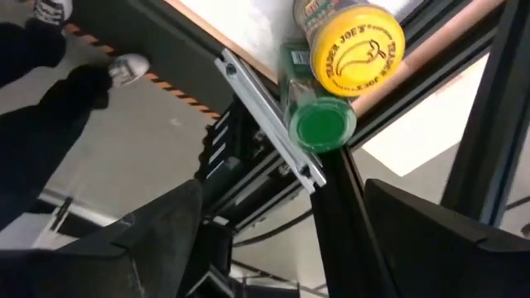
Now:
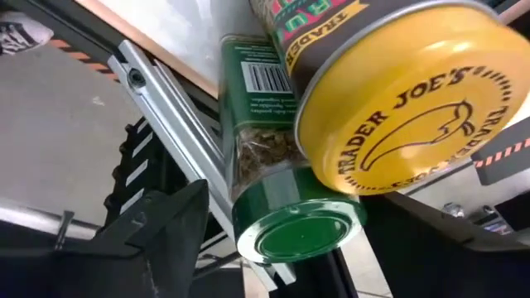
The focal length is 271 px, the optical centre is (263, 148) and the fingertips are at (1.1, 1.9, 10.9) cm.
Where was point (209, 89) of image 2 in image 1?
[272, 77]
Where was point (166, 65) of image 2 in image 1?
[247, 63]
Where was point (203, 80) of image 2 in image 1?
[268, 71]
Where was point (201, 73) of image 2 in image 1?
[267, 65]
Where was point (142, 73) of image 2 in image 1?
[234, 65]
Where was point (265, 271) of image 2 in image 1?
[307, 180]
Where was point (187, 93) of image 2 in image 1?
[259, 78]
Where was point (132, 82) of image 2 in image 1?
[228, 71]
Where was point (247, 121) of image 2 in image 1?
[293, 78]
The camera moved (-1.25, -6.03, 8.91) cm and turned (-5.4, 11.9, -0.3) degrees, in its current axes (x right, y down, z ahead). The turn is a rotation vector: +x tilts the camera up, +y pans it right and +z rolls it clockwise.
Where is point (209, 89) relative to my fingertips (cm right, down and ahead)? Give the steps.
Match in image 1: (272, 77)
Lens distortion: small
Corrected for the turn = (272, 77) rotated by (5.4, -11.9, 0.3) degrees = (215, 47)
Shift in y = 47 − 89 = -42 px
Pixels from centre = 47 − 148 = -101 px
Depth = (focal length × move down − pixels from centre × move ahead) / shift = (271 × (-6.03) − (-101) × 8.91) / (-42) = (-1634.13 − (-899.91)) / (-42) = -734.22 / (-42) = 17.5 cm
Right of the camera = (x − centre x) × depth / focal length = (209 − 263) × 17.5 / 271 = -3.5 cm
Down from the camera = (y − centre y) × depth / focal length = (89 − 148) × 17.5 / 271 = -3.8 cm
From the fingertips = (right, down, depth) − fingertips = (-3.5, -3.8, 17.5) − (1.1, 1.9, 10.9) = (-4.6, -5.7, 6.6) cm
Between the fingers? no
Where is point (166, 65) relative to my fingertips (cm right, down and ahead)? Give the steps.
Match in image 1: (247, 63)
Lens distortion: small
Corrected for the turn = (247, 63) rotated by (5.4, -11.9, 0.3) degrees = (188, 30)
Shift in y = 30 − 65 = -35 px
Pixels from centre = 30 − 148 = -118 px
Depth = (focal length × move down − pixels from centre × move ahead) / shift = (271 × (-6.03) − (-118) × 8.91) / (-35) = (-1634.13 − (-1051.38)) / (-35) = -582.75 / (-35) = 16.6 cm
Right of the camera = (x − centre x) × depth / focal length = (166 − 263) × 16.6 / 271 = -5.9 cm
Down from the camera = (y − centre y) × depth / focal length = (65 − 148) × 16.6 / 271 = -5.1 cm
From the fingertips = (right, down, depth) − fingertips = (-5.9, -5.1, 16.6) − (1.1, 1.9, 10.9) = (-7.0, -7.0, 5.7) cm
Between the fingers? no
